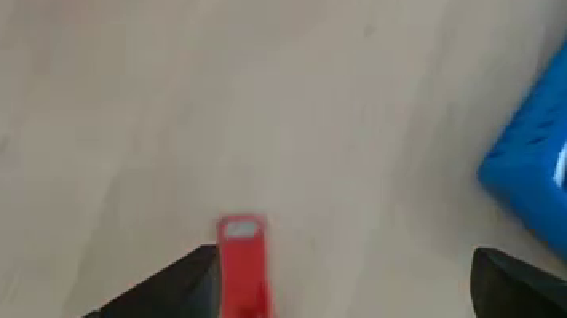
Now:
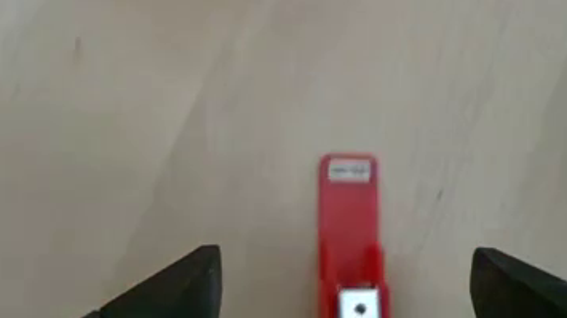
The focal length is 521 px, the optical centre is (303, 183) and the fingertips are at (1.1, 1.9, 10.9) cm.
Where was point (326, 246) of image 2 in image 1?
[225, 293]
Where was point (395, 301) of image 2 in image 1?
out of view
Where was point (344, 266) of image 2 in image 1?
[239, 307]
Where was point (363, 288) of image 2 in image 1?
out of view
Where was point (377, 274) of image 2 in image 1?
[266, 310]
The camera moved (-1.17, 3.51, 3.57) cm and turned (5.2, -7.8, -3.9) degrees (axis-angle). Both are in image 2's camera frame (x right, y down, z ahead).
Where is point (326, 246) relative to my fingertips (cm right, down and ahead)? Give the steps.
Match in image 1: (225, 293)
Lens distortion: small
Without the rotation = (225, 293) rotated by (-5.2, 7.8, 3.9) degrees = (287, 339)
Disparity in y = 339 − 246 = 93 px
Pixels from centre = 339 − 183 = 156 px
Depth = (focal length × move down − pixels from centre × move ahead) ÷ disparity = (521 × 3.51 − 156 × 3.57) ÷ 93 = (1828.71 − 556.92) ÷ 93 = 1271.79 ÷ 93 = 13.7 cm
Right of the camera = (x − centre x) × depth ÷ focal length = (326 − 303) × 13.7 ÷ 521 = 0.6 cm
Down from the camera = (y − centre y) × depth ÷ focal length = (246 − 183) × 13.7 ÷ 521 = 1.7 cm
From the fingertips = (right, down, depth) − fingertips = (0.6, 1.7, 13.7) − (1.1, 1.9, 10.9) = (-0.5, -0.2, 2.8) cm
If I closed now, would that point be between the fingertips? no
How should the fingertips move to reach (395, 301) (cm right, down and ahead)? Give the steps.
Match in image 1: out of view, so can't triangulate
Depth by eye ≈ 14.1 cm
Right of the camera = (x − centre x) × depth ÷ focal length = (395 − 303) × 14.1 ÷ 521 = 2.5 cm
Down from the camera = (y − centre y) × depth ÷ focal length = (301 − 183) × 14.1 ÷ 521 = 3.2 cm
From the fingertips = (right, down, depth) − fingertips = (2.5, 3.2, 14.1) − (1.1, 1.9, 10.9) = (1.4, 1.3, 3.2) cm
If I closed now, would that point be between the fingertips? no
